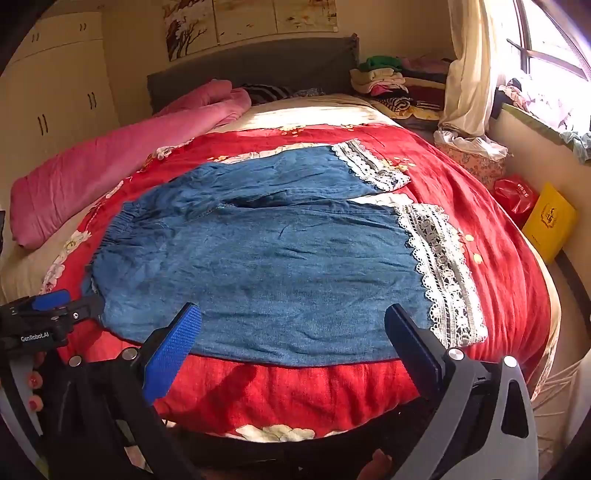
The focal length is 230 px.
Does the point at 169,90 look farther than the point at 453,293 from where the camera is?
Yes

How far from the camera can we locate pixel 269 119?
0.897 metres

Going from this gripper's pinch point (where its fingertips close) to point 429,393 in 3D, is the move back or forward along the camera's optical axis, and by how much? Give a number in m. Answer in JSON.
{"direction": "back", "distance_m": 0.071}

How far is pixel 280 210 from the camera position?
273 millimetres

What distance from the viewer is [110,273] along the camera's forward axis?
0.737 ft

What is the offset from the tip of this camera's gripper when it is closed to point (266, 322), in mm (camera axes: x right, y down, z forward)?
(-24, 31, 54)

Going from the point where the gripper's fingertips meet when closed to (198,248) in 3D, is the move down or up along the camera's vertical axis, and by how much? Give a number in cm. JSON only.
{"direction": "up", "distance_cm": 3.0}

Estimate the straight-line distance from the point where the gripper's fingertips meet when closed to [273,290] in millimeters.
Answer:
80

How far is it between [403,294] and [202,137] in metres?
0.738

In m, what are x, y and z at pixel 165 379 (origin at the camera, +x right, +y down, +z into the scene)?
(-0.052, 0.056, 0.069)

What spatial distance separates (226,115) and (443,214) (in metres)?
1.088

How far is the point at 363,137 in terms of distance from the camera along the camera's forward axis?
0.546 metres

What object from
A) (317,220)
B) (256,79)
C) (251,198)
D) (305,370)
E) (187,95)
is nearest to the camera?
(305,370)

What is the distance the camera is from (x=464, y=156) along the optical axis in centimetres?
102.1

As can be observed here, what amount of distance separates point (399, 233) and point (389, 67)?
70.88 inches

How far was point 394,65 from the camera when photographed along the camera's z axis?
4.065 ft

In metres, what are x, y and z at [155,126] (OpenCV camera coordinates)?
(-0.527, -0.442, 0.664)

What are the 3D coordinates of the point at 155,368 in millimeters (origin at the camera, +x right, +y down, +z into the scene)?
(-52, 47, 63)

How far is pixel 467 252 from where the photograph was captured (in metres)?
0.220

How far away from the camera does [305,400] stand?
0.514 ft

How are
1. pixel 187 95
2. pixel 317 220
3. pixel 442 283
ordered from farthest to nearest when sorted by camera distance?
pixel 187 95 → pixel 317 220 → pixel 442 283

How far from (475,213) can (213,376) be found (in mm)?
395

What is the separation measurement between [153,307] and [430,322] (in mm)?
271

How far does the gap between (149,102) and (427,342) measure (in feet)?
9.717

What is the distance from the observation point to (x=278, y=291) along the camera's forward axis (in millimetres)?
204

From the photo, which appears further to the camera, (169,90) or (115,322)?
(169,90)

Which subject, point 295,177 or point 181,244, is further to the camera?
point 295,177
